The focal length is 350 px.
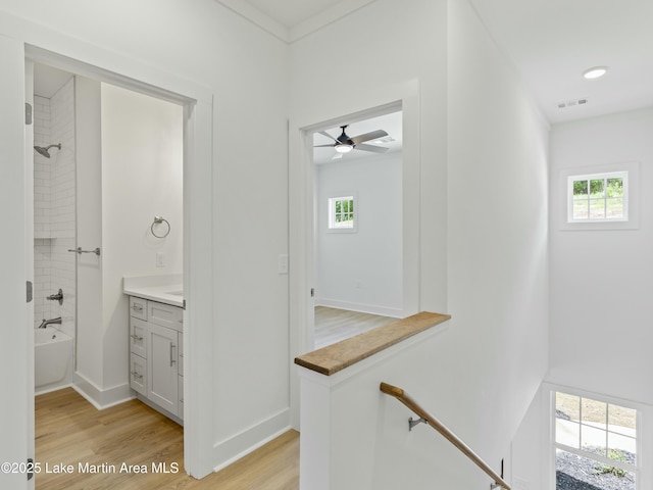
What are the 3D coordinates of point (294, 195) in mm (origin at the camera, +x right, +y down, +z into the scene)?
(-230, -354, 2502)

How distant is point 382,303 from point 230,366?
4554mm

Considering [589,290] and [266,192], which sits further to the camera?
[589,290]

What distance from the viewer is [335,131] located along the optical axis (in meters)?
5.15

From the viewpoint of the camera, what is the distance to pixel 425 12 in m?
1.93

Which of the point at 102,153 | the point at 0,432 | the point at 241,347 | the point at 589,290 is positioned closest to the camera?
the point at 0,432

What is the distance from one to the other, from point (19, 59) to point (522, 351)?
412cm

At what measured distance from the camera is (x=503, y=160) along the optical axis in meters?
2.84

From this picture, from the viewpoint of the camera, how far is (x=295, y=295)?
8.29 ft

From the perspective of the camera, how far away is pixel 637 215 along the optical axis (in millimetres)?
4102

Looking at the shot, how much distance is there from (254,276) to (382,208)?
4408mm

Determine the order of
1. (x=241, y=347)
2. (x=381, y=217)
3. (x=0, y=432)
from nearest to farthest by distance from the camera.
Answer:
(x=0, y=432) < (x=241, y=347) < (x=381, y=217)

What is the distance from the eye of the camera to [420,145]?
1.95m

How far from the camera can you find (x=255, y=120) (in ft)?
7.56

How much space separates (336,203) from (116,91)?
4.67 m

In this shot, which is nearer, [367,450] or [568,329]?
[367,450]

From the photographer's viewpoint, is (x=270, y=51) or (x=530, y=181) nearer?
(x=270, y=51)

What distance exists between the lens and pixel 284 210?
2.51 m

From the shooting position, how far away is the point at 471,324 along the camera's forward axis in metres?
2.22

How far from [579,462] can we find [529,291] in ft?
11.5

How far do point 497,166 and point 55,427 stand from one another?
148 inches

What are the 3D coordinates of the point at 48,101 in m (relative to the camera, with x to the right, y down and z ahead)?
(-2.84, -1.46, 3.57)

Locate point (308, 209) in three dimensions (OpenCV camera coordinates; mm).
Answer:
(-128, -252, 2510)
